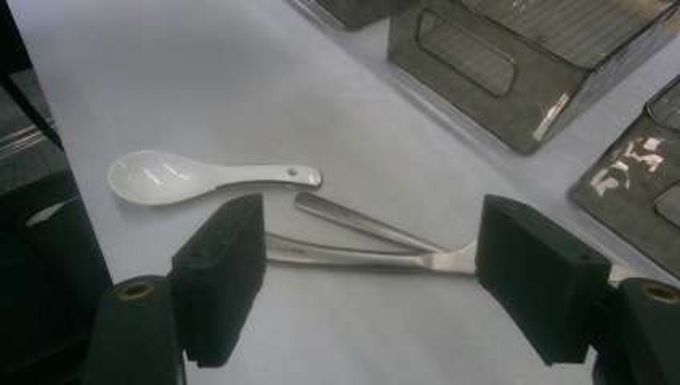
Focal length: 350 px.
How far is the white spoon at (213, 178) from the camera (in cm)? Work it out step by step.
Real size ≈ 13.3 cm
Edge pixels: (108, 178), (319, 178)
Apparent size = 319 - 108 = 211 px
Distance from the camera = focal length × real size / apparent size = 350 × 13.3 / 211 = 22.1 cm
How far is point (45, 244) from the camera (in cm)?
26.3
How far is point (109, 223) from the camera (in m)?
0.225
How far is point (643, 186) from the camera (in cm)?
18.5
